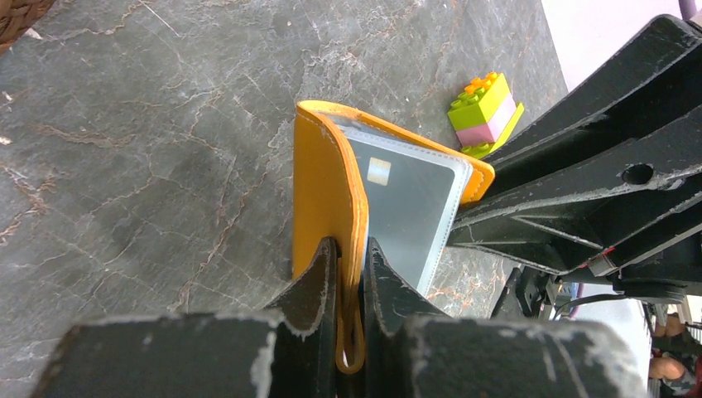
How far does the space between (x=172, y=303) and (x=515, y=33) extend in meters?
0.47

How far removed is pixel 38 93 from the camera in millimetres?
132

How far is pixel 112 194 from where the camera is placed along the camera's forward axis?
0.14 meters

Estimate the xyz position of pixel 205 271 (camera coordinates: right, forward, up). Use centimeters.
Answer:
(-7.1, 16.8, -3.4)

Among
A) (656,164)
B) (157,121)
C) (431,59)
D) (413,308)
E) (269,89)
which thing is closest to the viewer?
(413,308)

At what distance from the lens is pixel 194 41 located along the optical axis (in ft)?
0.57

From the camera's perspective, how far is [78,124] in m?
0.14

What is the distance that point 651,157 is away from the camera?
0.13 m

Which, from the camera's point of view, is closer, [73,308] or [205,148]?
[73,308]

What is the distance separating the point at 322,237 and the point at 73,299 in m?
0.10

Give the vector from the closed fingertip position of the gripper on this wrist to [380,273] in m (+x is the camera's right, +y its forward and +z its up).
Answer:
(0.009, -0.048, -0.002)

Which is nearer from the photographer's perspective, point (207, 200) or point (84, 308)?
point (84, 308)

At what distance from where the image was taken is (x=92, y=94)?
0.14 m

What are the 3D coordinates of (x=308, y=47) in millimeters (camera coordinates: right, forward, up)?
(-30, 220, 94)

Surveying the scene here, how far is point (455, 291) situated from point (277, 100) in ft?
0.70

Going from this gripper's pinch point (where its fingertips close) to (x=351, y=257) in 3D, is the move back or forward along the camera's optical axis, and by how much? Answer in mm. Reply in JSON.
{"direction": "back", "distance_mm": 40}

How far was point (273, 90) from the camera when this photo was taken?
201 mm

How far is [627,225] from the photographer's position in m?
0.15

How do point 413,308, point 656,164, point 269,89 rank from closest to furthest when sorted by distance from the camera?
point 413,308
point 656,164
point 269,89

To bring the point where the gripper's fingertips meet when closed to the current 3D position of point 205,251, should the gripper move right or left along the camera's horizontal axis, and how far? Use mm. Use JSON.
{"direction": "left", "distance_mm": 69}

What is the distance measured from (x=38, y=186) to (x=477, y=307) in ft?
1.04

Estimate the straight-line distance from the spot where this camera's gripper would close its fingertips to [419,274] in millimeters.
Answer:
31

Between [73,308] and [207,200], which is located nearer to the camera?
[73,308]

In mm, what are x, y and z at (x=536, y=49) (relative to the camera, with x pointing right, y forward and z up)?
(245, 485, 206)

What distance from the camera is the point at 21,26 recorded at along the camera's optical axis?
0.12m

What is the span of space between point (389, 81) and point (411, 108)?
1.14 inches

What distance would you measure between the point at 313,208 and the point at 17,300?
0.11m
